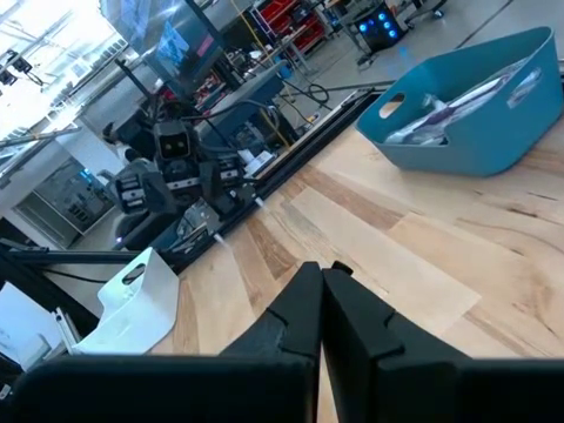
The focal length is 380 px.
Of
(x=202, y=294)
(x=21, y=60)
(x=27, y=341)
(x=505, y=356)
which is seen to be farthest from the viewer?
(x=21, y=60)

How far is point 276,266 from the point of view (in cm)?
52.1

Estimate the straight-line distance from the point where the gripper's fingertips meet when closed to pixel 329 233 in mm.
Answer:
391

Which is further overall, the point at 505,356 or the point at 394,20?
the point at 394,20

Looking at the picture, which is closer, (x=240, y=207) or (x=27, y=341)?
(x=240, y=207)

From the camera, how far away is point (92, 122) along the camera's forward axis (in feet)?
13.733

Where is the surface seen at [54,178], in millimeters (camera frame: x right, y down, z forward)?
(-2485, -365, 4161)

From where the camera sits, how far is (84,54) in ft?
13.409

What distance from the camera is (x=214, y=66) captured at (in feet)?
3.500

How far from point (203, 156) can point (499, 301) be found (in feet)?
1.457

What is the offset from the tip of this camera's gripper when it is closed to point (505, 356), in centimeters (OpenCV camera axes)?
(12.9, 7.2, 12.6)

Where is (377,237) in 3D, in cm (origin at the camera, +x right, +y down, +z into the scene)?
(10.5, 2.9, 41.8)

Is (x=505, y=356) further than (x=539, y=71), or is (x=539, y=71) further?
(x=539, y=71)

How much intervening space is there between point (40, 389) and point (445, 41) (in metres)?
3.396

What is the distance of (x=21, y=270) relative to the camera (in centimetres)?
68.6

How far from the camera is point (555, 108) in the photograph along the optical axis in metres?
0.357

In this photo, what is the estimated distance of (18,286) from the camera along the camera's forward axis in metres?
0.688

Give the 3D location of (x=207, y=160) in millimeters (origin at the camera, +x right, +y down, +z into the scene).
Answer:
(-112, -77, 574)

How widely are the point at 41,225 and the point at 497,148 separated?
4.777m

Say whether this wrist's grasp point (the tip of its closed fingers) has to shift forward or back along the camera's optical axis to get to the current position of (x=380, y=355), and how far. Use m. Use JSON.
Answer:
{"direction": "back", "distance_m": 0.050}

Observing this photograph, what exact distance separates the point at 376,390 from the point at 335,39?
14.312ft

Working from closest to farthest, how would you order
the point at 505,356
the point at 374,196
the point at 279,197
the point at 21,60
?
1. the point at 505,356
2. the point at 374,196
3. the point at 279,197
4. the point at 21,60

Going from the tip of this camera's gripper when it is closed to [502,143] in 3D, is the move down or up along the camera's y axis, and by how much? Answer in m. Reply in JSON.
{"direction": "up", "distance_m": 0.081}

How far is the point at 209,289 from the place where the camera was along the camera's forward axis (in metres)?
0.606

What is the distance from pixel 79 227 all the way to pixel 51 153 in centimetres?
86.2

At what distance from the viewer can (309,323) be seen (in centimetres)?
6.9

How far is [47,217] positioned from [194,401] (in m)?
4.901
